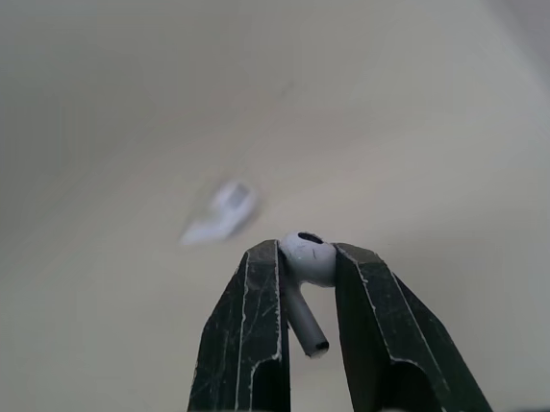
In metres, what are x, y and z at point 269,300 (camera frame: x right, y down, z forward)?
(-0.001, 0.017, 0.069)

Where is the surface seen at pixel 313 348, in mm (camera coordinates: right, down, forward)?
(9, 31, 81)

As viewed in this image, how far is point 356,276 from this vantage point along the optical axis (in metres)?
0.078

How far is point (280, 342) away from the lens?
61mm

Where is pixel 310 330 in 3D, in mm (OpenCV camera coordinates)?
(8, 28, 83)

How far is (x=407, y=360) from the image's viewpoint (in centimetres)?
5.9

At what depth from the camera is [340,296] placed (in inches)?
3.47

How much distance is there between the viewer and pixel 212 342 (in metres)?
0.063

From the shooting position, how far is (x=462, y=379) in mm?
57

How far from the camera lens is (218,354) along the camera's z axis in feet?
0.197

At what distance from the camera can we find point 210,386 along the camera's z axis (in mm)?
56

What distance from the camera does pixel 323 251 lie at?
94 mm
